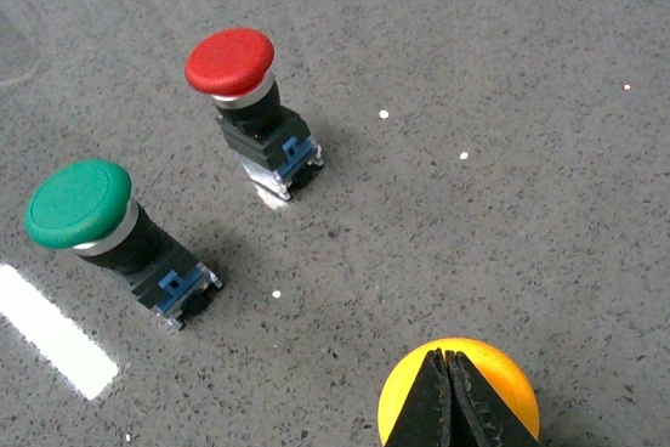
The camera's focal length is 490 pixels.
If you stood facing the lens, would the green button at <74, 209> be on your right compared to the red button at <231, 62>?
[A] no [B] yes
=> B
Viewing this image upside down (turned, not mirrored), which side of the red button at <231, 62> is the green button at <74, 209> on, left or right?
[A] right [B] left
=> A
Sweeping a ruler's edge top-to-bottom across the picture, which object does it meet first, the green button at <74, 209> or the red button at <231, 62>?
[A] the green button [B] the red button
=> B
